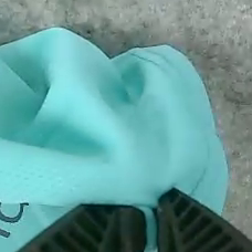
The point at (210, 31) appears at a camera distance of 24 cm.
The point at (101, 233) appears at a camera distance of 11 cm.
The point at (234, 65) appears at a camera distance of 24 cm.
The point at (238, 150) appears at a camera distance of 25 cm.
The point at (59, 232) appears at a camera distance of 11 cm.
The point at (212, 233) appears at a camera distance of 11 cm.
